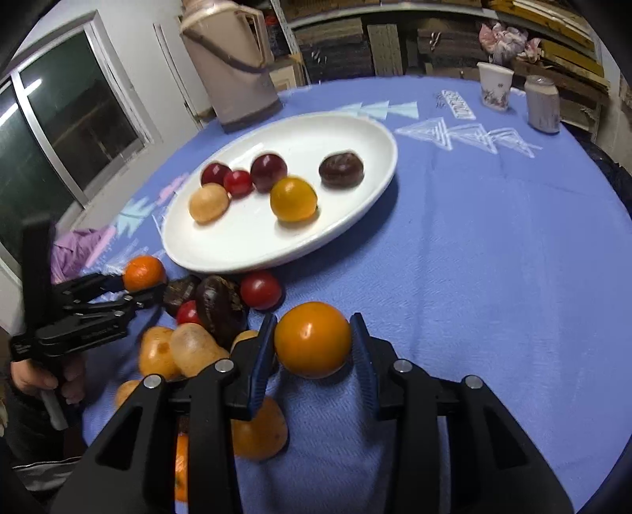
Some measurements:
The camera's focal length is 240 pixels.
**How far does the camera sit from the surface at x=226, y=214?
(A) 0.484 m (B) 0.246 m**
B

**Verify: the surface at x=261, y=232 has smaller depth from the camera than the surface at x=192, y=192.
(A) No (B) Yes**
B

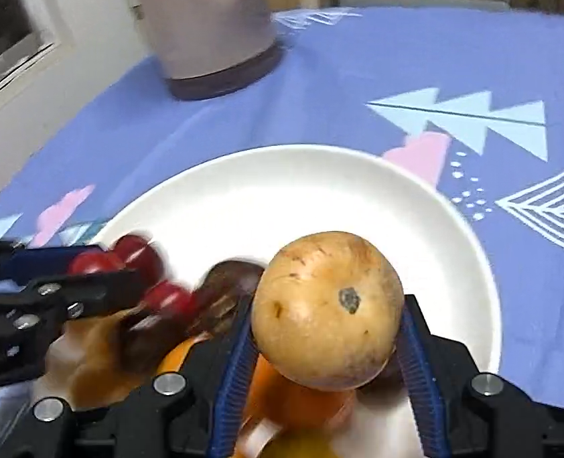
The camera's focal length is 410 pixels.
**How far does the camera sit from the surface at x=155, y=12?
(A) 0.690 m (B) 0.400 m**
B

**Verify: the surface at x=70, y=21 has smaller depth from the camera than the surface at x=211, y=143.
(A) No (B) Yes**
A

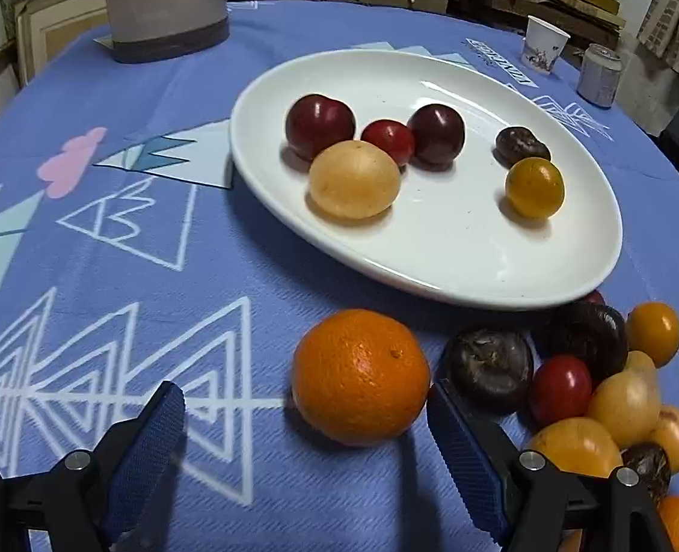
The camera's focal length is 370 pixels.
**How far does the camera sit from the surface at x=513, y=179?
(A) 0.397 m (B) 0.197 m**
B

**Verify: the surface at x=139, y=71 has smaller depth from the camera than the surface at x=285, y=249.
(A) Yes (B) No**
B

